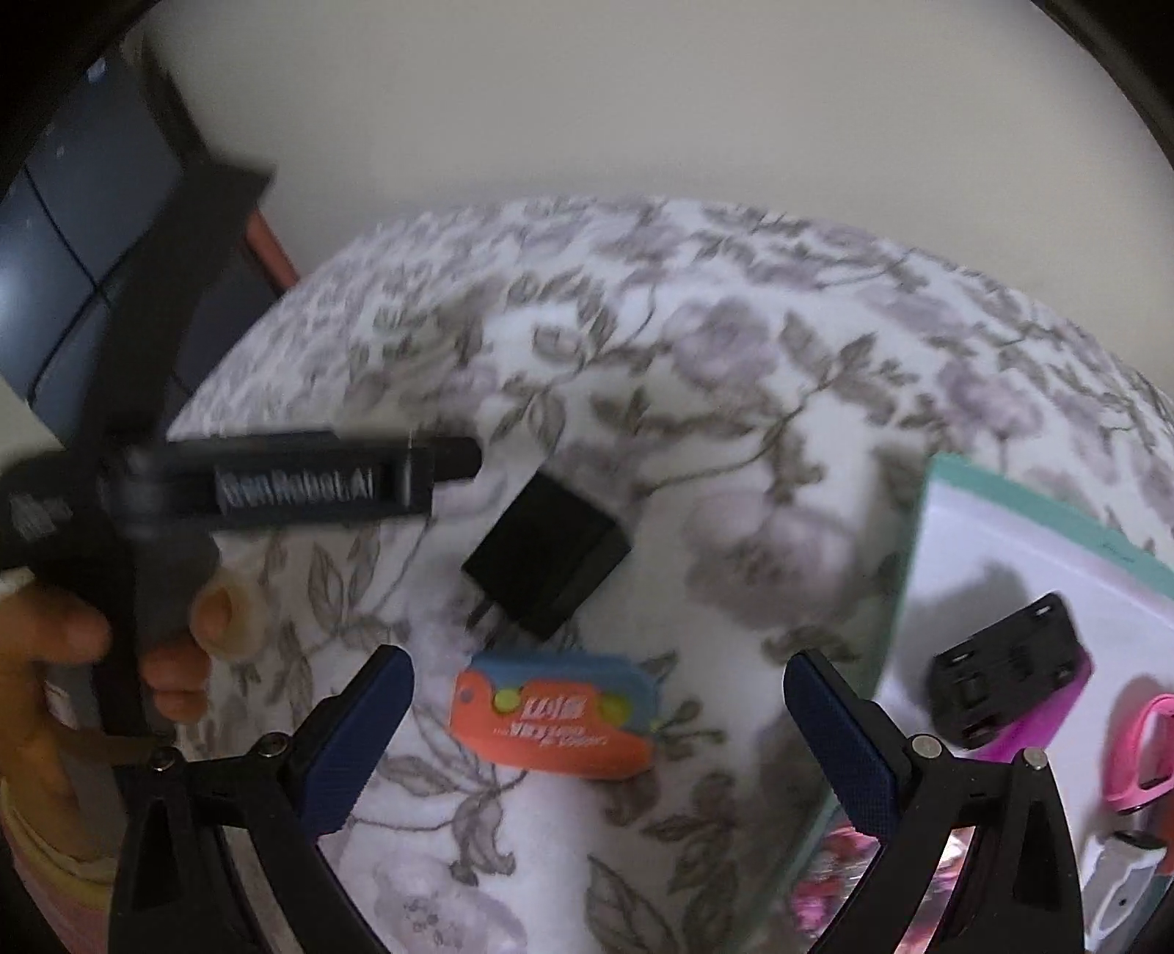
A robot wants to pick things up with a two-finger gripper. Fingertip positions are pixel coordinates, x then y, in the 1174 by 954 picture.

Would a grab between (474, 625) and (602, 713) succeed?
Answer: No

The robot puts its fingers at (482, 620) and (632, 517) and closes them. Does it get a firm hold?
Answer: Yes

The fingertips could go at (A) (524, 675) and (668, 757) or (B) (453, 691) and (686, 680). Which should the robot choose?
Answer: B

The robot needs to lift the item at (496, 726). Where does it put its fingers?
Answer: [[455, 749], [679, 672]]

